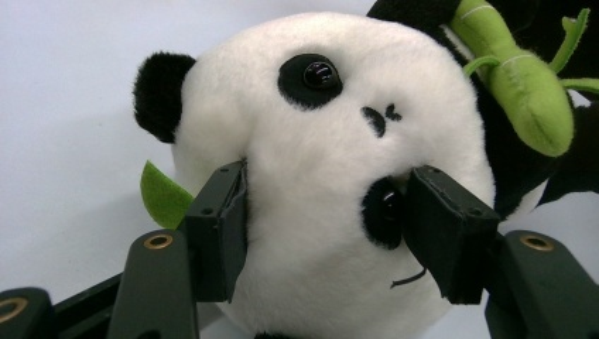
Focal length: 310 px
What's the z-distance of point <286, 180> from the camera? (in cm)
9.2
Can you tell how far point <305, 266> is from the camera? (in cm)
8.4
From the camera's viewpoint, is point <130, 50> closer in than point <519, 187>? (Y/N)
N.
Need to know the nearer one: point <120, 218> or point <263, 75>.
point <263, 75>
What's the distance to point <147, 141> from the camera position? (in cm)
17.9
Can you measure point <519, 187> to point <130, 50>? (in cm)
24.3
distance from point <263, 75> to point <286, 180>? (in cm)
4.0
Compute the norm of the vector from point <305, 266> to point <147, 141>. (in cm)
13.8
